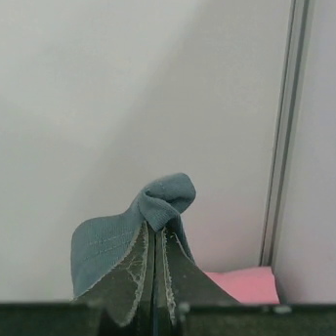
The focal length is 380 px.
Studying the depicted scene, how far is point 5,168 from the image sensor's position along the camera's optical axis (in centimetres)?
74.0

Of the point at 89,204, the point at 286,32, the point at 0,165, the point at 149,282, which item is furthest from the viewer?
the point at 89,204

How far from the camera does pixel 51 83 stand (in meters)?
0.680

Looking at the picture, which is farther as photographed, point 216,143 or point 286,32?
point 216,143

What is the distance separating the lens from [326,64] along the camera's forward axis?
1.969ft

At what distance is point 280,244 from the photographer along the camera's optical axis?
0.826 m

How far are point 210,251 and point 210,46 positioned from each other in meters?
0.450

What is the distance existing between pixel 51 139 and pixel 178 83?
0.857 ft

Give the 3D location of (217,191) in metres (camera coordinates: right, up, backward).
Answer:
(0.103, -0.049, -0.806)

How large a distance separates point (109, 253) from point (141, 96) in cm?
57.5

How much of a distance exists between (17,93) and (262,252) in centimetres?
62.3

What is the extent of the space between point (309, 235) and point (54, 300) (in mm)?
596

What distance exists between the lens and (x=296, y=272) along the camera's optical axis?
0.747 metres

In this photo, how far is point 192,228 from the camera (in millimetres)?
840

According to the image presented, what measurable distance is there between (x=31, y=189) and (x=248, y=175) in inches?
17.50

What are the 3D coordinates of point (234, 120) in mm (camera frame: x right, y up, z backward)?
(127, 91, -743)

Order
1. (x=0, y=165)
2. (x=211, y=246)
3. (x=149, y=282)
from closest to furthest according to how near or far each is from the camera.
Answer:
(x=149, y=282) < (x=0, y=165) < (x=211, y=246)

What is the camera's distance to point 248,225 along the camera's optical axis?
0.851 m

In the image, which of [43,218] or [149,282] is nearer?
[149,282]

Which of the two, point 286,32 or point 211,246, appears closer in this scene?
point 286,32

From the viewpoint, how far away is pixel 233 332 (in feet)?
0.105

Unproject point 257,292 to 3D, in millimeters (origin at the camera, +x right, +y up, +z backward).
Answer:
(178, -248, -754)

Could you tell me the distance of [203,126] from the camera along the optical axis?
2.439 ft
